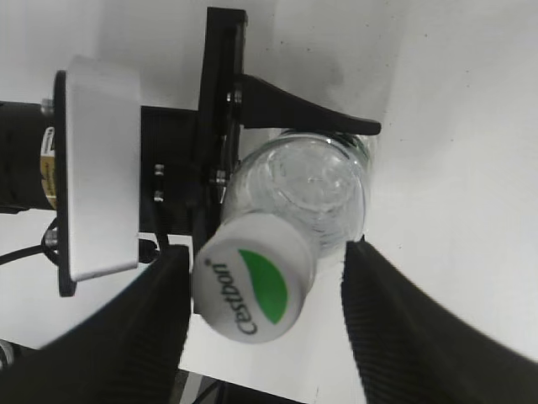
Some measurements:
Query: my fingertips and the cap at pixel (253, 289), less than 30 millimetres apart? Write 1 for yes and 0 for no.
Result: 1
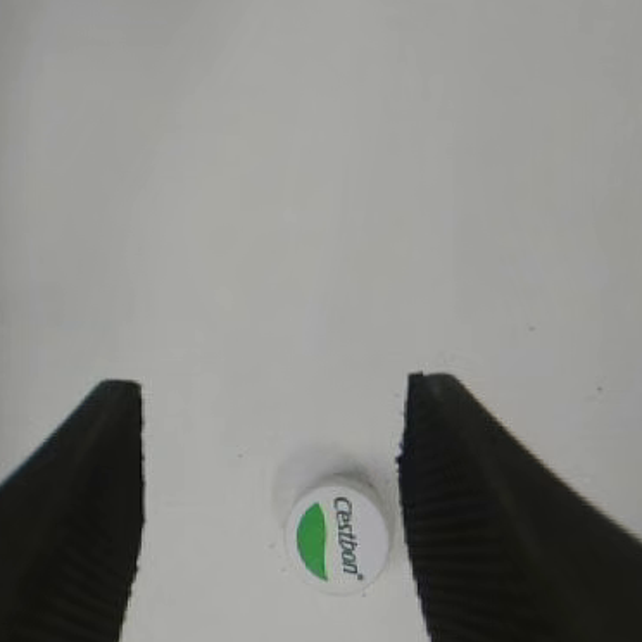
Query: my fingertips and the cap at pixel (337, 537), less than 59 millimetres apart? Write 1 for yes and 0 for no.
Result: 0
